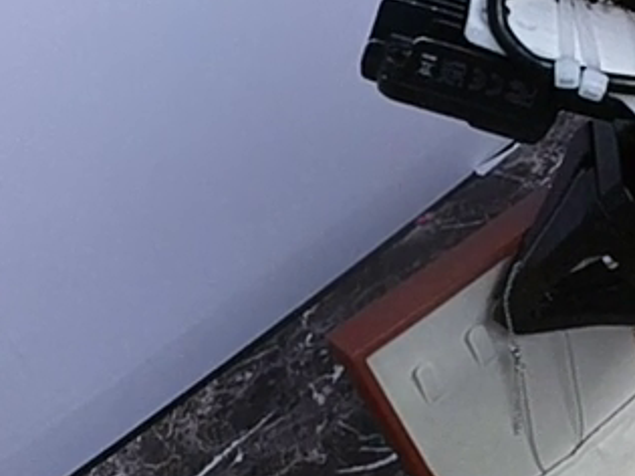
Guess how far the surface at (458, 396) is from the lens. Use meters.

around 0.270m

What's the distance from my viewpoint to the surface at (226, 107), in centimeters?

around 56.5cm

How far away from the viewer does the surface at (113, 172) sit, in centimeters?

around 52.9cm

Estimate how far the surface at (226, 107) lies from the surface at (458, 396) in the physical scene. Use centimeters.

around 36.6cm

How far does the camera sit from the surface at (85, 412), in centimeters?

around 57.3cm

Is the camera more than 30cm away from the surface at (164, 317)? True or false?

true

